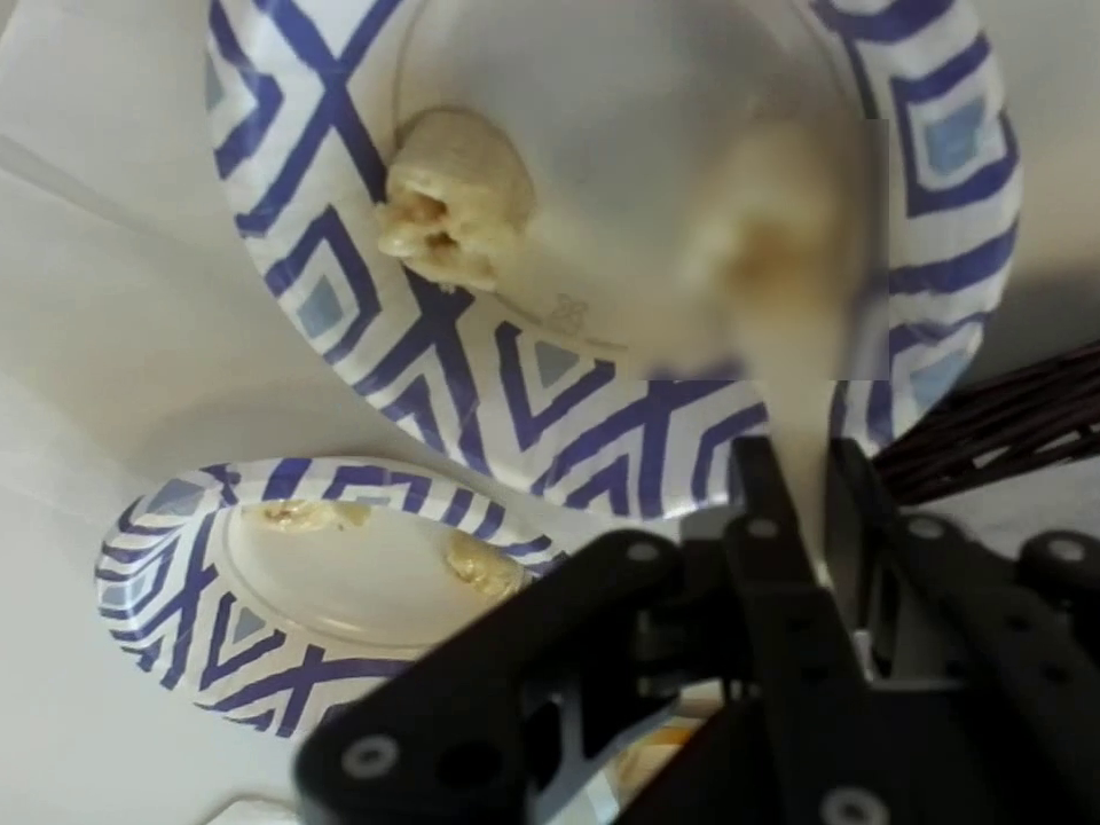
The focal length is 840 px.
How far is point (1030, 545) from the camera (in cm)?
12.3
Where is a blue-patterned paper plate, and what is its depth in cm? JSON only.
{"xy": [602, 439], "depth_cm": 20.8}
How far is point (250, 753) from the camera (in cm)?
38.5
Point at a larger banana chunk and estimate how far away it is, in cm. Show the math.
Pixel: (454, 219)
Opposite edges: (417, 271), (500, 130)
Span in pixels = sqrt((500 - 417)**2 + (271 - 130)**2) = 164 px
Real span ~ 3.6 cm
Distance from the camera = focal length * real span / span in pixels = 840 * 3.6 / 164 = 18.4 cm
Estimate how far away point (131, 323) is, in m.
0.220
